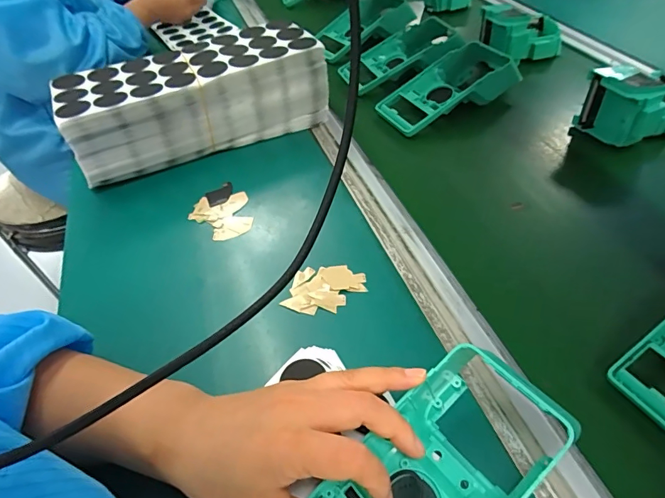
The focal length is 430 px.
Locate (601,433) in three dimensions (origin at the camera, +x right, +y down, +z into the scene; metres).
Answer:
(0.186, 0.127, 0.288)

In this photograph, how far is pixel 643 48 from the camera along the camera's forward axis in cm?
74.0

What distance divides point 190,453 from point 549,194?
0.422 meters

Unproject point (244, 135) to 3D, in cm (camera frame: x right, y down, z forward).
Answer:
(-10.9, -14.2, 54.0)

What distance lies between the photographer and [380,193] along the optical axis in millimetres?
469

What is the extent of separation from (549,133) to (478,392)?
1.161 feet

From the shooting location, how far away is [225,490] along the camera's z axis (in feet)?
0.754

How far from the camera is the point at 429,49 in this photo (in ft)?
1.984

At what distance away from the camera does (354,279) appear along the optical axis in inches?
15.19

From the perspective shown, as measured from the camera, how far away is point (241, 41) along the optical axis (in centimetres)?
54.9

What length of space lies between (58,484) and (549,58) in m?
0.744

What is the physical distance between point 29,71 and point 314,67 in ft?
1.465

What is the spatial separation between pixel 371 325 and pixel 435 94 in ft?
1.172

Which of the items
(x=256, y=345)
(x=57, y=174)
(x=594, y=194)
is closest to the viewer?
(x=256, y=345)

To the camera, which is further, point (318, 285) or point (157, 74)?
point (157, 74)

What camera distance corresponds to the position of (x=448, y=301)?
367 millimetres

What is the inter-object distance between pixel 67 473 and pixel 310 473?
0.111 metres

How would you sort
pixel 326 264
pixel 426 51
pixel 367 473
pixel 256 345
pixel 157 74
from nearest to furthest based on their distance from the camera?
pixel 367 473 < pixel 256 345 < pixel 326 264 < pixel 157 74 < pixel 426 51

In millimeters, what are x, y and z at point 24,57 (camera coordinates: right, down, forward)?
(-442, -276, 636)

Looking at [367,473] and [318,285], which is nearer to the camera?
[367,473]

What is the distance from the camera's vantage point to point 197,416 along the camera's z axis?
9.93 inches

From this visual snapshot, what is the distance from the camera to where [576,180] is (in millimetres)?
464

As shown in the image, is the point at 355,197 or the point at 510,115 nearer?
the point at 355,197
